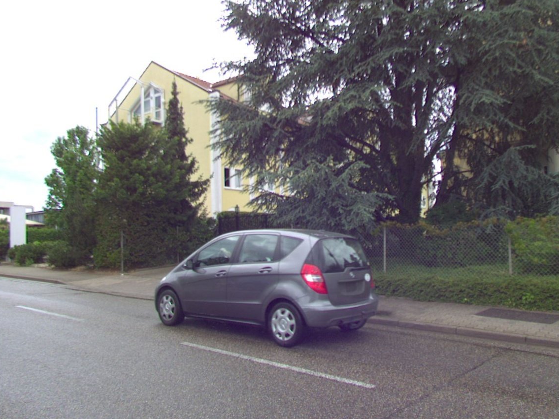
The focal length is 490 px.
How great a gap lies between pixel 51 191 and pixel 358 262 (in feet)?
150

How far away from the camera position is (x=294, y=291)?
6.37 m

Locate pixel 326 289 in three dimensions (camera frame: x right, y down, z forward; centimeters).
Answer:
(58, 96, 602)

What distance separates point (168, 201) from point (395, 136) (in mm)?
9669

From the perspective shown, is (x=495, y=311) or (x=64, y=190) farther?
(x=64, y=190)

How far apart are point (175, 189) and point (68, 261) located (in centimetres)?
541

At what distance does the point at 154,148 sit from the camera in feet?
66.1

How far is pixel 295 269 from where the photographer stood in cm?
649

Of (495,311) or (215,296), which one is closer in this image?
(215,296)

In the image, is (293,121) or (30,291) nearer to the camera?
(293,121)

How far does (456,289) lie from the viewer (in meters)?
9.70

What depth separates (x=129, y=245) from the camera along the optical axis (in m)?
18.6

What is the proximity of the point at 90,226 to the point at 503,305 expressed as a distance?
15557 millimetres

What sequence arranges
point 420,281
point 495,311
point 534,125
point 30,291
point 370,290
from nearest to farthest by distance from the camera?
point 370,290
point 420,281
point 495,311
point 534,125
point 30,291

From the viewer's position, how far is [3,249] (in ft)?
87.8

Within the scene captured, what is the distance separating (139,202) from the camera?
18800mm

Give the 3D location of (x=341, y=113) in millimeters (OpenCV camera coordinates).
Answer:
(1400, -2094, 11106)

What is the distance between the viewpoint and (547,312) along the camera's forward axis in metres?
8.50

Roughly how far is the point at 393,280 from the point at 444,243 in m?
7.16

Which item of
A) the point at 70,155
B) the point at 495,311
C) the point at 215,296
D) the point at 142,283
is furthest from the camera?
the point at 70,155

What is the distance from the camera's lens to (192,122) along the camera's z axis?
1404 inches

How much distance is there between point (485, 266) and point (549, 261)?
1.44 meters

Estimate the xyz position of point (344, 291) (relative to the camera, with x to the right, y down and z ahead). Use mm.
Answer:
(793, 978, 5974)
